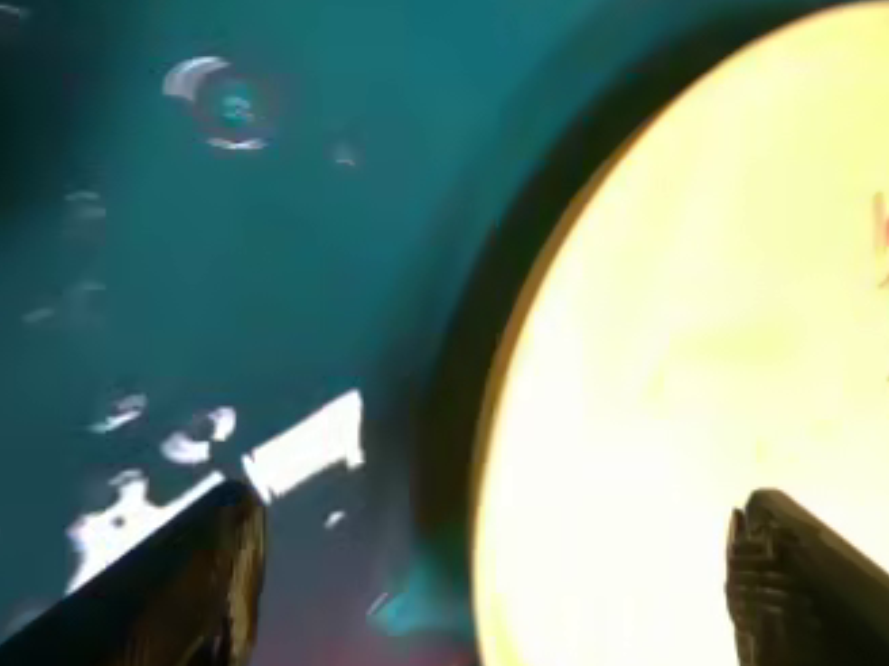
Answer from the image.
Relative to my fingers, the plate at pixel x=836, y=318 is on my right.
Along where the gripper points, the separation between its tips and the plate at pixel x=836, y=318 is 94 mm.
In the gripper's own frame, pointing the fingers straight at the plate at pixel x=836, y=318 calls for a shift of 74 mm to the right and 33 mm down.
